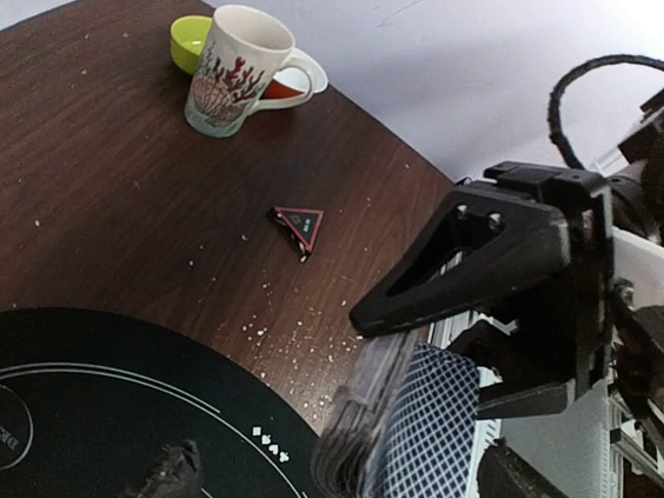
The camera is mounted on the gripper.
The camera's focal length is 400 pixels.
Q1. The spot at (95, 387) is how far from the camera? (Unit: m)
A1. 0.249m.

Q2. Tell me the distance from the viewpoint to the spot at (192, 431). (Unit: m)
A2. Looks like 0.273m.

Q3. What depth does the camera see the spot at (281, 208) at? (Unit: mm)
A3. It's roughly 436mm from the lens.

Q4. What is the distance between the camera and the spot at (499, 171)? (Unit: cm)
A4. Maybe 16.2cm.

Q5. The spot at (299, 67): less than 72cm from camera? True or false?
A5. True.

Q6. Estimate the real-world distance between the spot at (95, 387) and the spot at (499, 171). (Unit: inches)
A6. Roughly 11.8in in a straight line.

